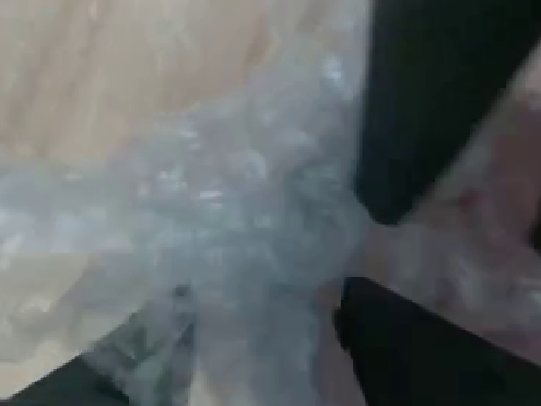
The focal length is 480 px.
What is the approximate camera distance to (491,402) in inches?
2.37

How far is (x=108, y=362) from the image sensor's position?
64 millimetres

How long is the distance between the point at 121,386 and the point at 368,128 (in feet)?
0.199

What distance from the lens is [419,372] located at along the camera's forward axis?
0.075m

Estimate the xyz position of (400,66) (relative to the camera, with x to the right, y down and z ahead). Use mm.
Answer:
(20, -21, 78)

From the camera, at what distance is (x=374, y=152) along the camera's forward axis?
3.59 inches

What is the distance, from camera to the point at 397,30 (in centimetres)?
7.4

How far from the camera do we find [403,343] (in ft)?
0.260

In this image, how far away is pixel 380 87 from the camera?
3.27 inches

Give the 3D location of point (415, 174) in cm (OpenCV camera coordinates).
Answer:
(2.6, -0.5, 9.1)

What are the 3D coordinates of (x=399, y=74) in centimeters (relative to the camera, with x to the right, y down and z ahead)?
(2.0, -2.1, 7.9)

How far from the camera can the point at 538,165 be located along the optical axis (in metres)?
0.132

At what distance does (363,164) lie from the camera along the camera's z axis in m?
0.096
